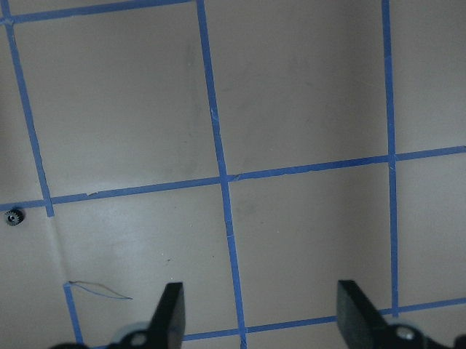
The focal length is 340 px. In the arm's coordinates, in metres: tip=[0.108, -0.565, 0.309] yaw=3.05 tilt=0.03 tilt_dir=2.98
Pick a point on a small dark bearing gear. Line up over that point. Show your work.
Small dark bearing gear: pixel (13, 217)
Spot straight below the gripper: (236, 190)
Gap right in the picture ≈ -0.311 m
Gap up in the picture ≈ -0.030 m
Picture right, in the arm's axes = (cos(yaw), sin(yaw)) = (cos(3.05), sin(3.05)) = (-0.996, 0.091)
Picture up, in the arm's axes = (-sin(yaw), cos(yaw)) = (-0.091, -0.996)
Move = gap right * picture right + gap up * picture up = -0.311 * (-0.996, 0.091) + (-0.030) * (-0.091, -0.996) = (0.312, 0.002) m
New position = tip + move = (0.108, -0.565) + (0.312, 0.002) = (0.420, -0.563) m
Distance to move = sqrt(0.312^2 + 0.002^2) = 0.312 m
Lined up already (within 0.02 m)? 0.312 >= 0.02, so no
